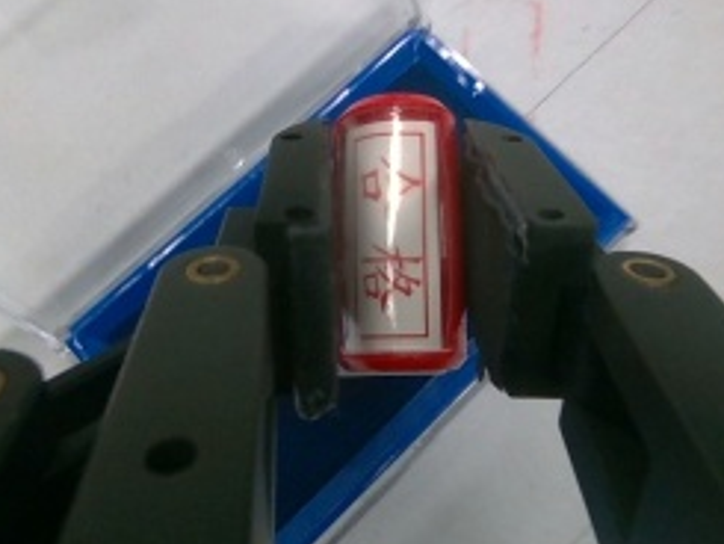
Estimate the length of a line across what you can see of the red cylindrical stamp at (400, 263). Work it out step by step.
Physical size ~ 4.3 cm
Edge pixels: (394, 95), (404, 370)
Size in pixels = sqrt((404 - 394)**2 + (370 - 95)**2) = 275 px
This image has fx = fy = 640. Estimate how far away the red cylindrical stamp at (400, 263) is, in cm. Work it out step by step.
Depth = focal length * physical size / size in pixels = 640 * 4.3 / 275 = 10.0 cm
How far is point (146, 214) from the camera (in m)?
0.19
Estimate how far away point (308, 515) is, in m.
0.16
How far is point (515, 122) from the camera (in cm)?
18.0
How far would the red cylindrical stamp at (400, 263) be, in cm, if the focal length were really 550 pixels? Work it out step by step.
Depth = focal length * physical size / size in pixels = 550 * 4.3 / 275 = 8.6 cm
